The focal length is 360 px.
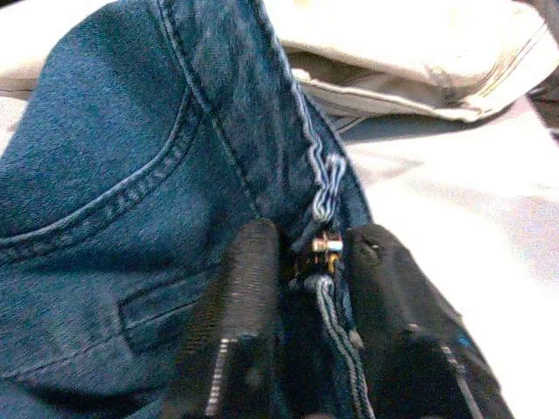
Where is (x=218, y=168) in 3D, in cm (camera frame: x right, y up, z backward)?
(-2.2, 1.4, -11.6)

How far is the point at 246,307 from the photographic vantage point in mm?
60

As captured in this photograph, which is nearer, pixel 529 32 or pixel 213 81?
pixel 213 81

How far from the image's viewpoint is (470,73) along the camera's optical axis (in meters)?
0.301

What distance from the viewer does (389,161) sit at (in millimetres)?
267

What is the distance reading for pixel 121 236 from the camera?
10.7 cm

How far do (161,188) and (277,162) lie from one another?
0.039 meters

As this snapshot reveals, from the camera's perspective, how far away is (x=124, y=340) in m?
0.111

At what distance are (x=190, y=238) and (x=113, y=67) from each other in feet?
0.199

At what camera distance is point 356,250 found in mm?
84

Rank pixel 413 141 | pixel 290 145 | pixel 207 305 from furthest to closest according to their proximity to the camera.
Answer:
pixel 413 141, pixel 290 145, pixel 207 305

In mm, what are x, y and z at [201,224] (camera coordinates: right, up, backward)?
(-27, -5, -116)

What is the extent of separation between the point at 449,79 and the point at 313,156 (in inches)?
10.17

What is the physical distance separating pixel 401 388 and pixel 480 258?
174mm

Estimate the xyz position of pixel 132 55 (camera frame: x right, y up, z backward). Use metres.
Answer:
(-0.049, 0.050, -0.111)

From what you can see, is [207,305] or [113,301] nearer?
[207,305]

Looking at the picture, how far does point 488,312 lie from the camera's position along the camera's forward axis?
7.10 inches

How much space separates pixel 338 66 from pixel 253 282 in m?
0.236

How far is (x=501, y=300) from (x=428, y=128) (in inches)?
6.53

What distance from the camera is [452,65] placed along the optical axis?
29.1cm

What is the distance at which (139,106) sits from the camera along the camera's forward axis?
0.372 ft

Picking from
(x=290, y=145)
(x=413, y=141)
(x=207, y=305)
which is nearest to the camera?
(x=207, y=305)

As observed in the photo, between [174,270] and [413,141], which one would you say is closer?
[174,270]
